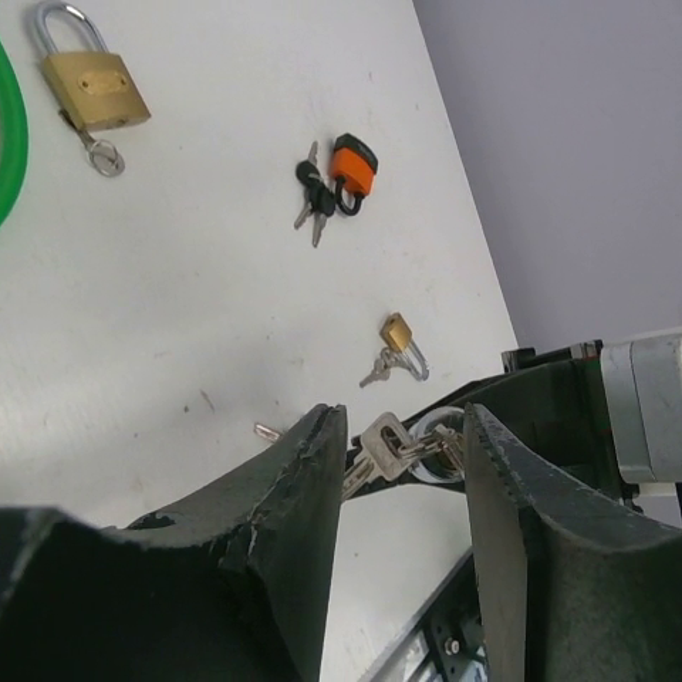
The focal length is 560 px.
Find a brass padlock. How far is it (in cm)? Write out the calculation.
Pixel: (94, 88)
Edge pixels: (50, 86), (109, 52)
Size in the image = √((109 − 50)² + (86 − 52)²) = 68 px
Actual size ≈ 4.1 cm
Distance from the camera = focal length × actual size ÷ size in the image = 560 × 4.1 ÷ 68 = 33.8 cm
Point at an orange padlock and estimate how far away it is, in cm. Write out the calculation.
Pixel: (353, 169)
Edge pixels: (346, 213), (358, 139)
Size in the image = √((358 − 346)² + (213 − 139)²) = 75 px
Actual size ≈ 7.1 cm
Distance from the camera = focal length × actual size ÷ size in the image = 560 × 7.1 ÷ 75 = 53.0 cm
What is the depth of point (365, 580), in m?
0.434
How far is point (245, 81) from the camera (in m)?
0.442
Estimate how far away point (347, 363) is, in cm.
47.0
